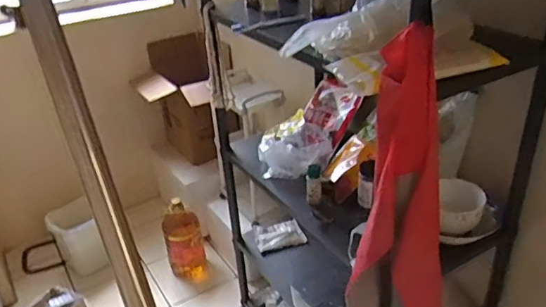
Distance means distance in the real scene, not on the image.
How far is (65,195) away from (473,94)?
183.9 centimetres

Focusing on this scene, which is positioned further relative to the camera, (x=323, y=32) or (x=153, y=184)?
(x=153, y=184)

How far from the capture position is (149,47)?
234.1cm

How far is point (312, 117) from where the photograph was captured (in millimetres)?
1524

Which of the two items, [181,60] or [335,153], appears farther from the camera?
[181,60]

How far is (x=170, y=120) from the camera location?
2353mm

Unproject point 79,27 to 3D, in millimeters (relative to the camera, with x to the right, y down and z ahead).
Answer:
(-860, -560, 2350)

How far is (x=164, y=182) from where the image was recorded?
2.56 m

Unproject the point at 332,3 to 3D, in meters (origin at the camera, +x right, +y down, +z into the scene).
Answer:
(0.137, -0.344, 1.197)

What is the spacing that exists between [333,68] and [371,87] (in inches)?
3.37

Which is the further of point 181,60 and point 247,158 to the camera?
point 181,60

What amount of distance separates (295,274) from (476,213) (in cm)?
64.9

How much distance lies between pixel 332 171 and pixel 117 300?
4.000ft

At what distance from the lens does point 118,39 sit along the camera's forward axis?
2367mm

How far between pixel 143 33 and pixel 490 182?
1.67 metres

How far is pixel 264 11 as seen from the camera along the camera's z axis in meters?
1.27

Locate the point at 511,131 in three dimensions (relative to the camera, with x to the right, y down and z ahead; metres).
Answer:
(0.518, -0.048, 1.102)

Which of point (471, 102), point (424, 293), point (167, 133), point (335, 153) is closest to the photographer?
point (424, 293)

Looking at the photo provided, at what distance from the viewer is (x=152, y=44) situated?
2.33 m

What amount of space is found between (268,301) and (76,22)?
148.6 cm

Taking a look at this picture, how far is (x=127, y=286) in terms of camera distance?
14.74 inches

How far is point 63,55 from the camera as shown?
14.27 inches

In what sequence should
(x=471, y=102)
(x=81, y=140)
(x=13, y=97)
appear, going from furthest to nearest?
(x=13, y=97) > (x=471, y=102) > (x=81, y=140)
